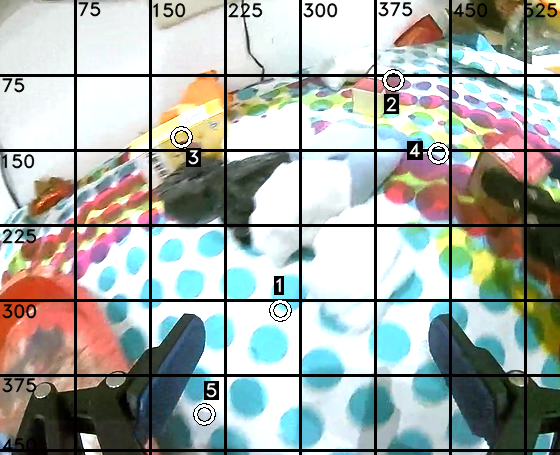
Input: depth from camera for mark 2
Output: 262 millimeters
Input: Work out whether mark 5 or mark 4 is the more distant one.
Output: Mark 4
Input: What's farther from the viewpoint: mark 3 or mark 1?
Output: Mark 3
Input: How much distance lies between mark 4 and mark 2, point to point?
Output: 102 millimeters
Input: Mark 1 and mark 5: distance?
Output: 80 millimeters
